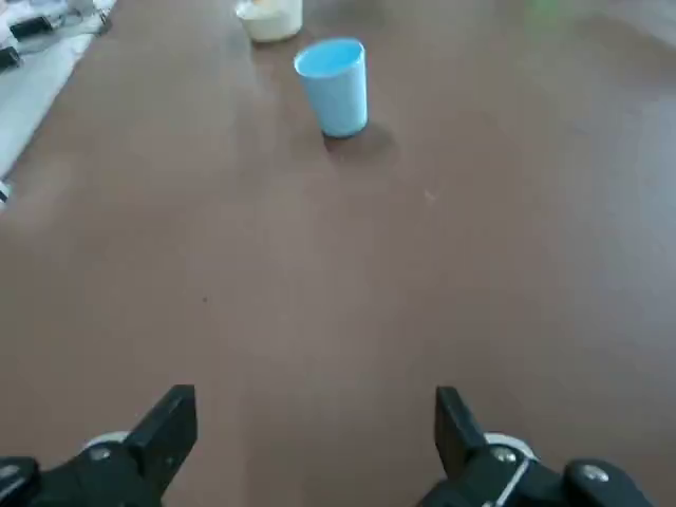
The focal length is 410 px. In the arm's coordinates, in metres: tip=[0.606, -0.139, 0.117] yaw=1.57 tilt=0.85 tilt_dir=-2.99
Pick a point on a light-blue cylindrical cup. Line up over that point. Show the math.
Light-blue cylindrical cup: pixel (334, 99)
Spot straight below the gripper: (362, 471)
Error right in the picture ≈ -0.014 m
Error up in the picture ≈ 0.354 m
Picture right, in the arm's axes = (cos(yaw), sin(yaw)) = (cos(1.57), sin(1.57)) = (0.001, 1.000)
Picture up, in the arm's axes = (-sin(yaw), cos(yaw)) = (-1.000, 0.001)
Move = error right × picture right + error up × picture up = -0.014 × (0.001, 1.000) + 0.354 × (-1.000, 0.001) = (-0.354, -0.014) m
New position = tip + move = (0.606, -0.139) + (-0.354, -0.014) = (0.252, -0.153) m
Length of the move = √((-0.354)² + (-0.014)²) = 0.354 m
Lined up before moving (within 0.02 m)? 0.354 ≥ 0.02, so no
